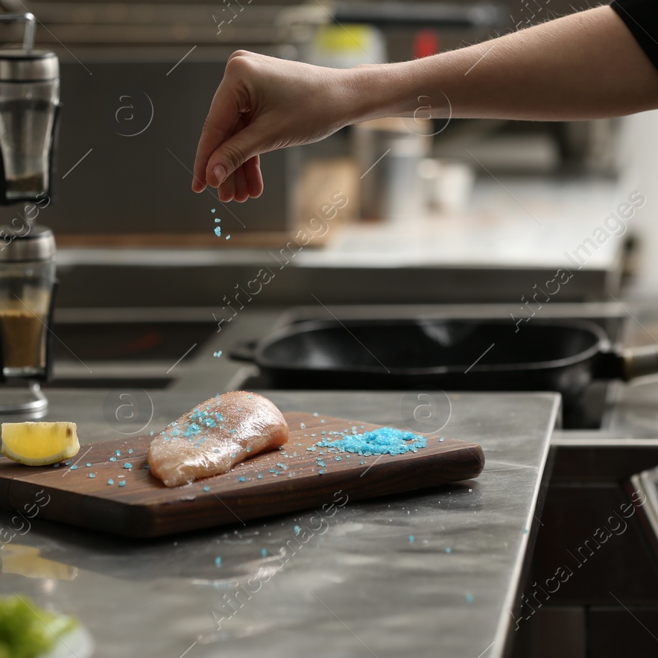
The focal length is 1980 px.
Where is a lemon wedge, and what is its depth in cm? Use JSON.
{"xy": [39, 441], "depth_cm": 116.7}
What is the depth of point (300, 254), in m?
1.942
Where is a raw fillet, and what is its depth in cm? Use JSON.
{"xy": [217, 437], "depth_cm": 117.0}
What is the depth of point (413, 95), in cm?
125.9
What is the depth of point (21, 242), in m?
1.369
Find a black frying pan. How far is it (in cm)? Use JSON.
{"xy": [498, 352], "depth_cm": 157.9}
